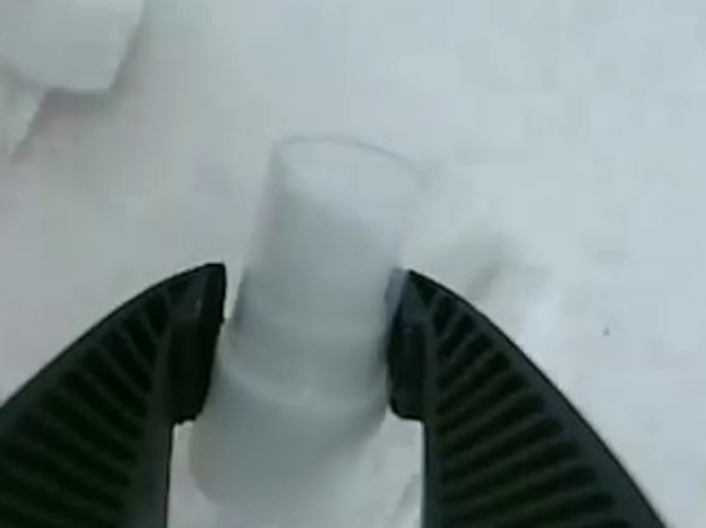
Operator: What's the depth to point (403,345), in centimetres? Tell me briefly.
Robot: From where the picture was taken, point (403,345) is about 12.8 cm away.
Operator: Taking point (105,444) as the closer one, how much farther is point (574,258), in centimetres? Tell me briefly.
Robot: The depth of point (574,258) exceeds that of point (105,444) by 9.5 cm.
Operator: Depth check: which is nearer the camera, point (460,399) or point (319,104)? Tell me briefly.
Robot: Depth-wise, of point (460,399) and point (319,104), the nearer is point (460,399).
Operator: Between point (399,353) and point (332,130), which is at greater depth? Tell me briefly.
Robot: Checking point (399,353) against point (332,130), the farther from the camera turns out to be point (332,130).
